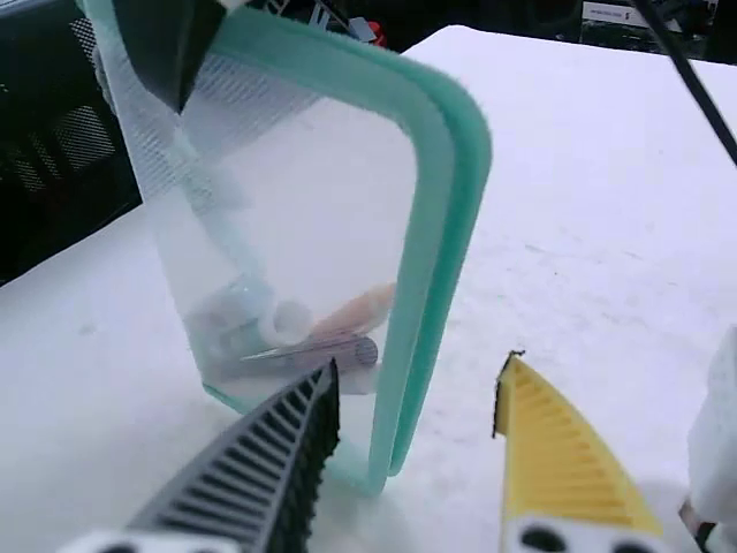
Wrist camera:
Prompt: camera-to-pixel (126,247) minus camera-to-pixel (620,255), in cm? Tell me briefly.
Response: It's 8.7 centimetres farther away.

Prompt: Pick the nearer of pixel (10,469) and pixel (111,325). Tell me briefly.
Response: That would be pixel (10,469).

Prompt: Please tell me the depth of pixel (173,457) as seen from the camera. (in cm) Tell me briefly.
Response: Its depth is about 30.6 centimetres.

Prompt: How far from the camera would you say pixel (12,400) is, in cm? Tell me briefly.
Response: The depth is 36.3 centimetres.

